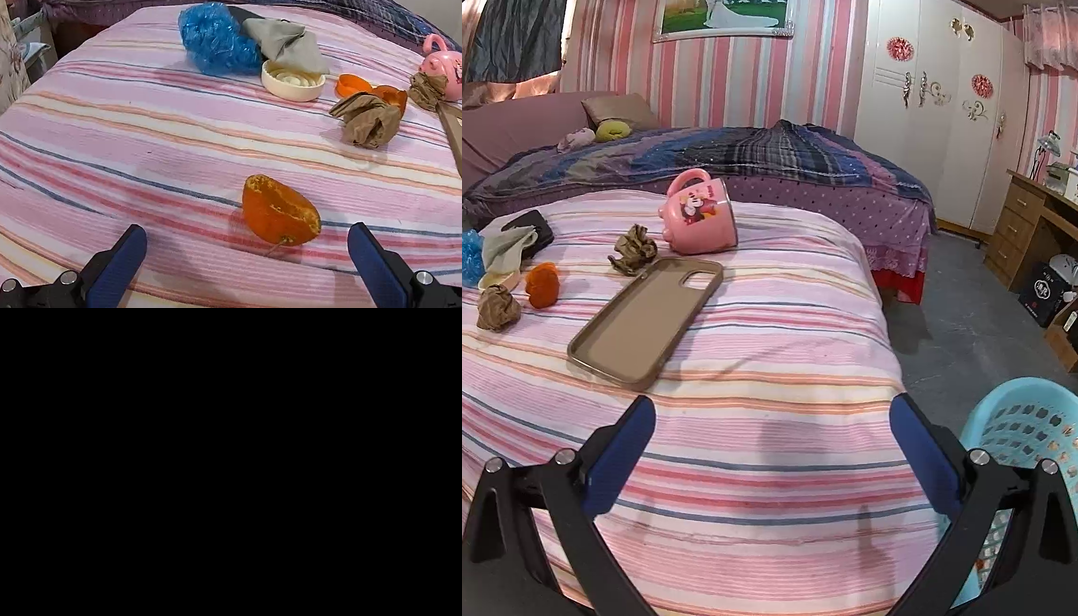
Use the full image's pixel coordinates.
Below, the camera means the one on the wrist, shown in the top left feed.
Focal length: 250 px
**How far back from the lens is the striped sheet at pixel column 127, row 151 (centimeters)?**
15.3 centimeters

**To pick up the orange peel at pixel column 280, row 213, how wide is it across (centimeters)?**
4.1 centimeters

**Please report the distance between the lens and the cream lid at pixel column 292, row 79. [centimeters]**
22.0 centimeters

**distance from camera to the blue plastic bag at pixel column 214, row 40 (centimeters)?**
20.0 centimeters

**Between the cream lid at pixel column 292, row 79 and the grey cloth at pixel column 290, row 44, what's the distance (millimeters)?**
46 millimeters

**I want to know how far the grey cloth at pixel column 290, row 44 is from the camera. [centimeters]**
23.3 centimeters

